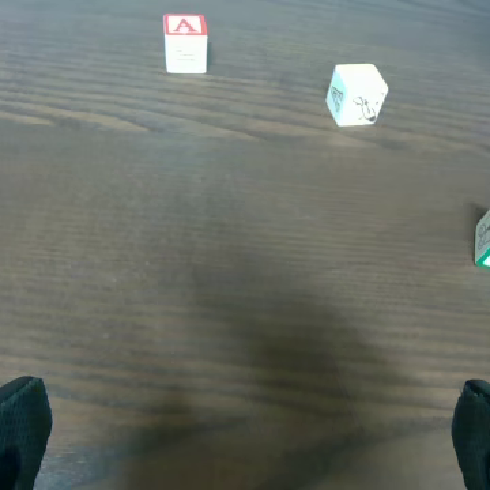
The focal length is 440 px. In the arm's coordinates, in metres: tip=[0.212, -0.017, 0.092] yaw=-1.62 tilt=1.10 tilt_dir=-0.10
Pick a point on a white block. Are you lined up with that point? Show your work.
White block: pixel (358, 87)
Spot straight below the gripper: (218, 480)
Error right in the picture ≈ 0.082 m
Error up in the picture ≈ 0.233 m
Picture right, in the arm's axes = (cos(yaw), sin(yaw)) = (cos(-1.62), sin(-1.62)) = (-0.049, -0.999)
Picture up, in the arm's axes = (-sin(yaw), cos(yaw)) = (0.999, -0.049)
Move = error right × picture right + error up × picture up = 0.082 × (-0.049, -0.999) + 0.233 × (0.999, -0.049) = (0.229, -0.093) m
Target = tip + move = (0.212, -0.017) + (0.229, -0.093) = (0.441, -0.110) m
Length of the move = √(0.229² + (-0.093)²) = 0.247 m
Lined up (within 0.02 m)? 0.247 ≥ 0.02, so no
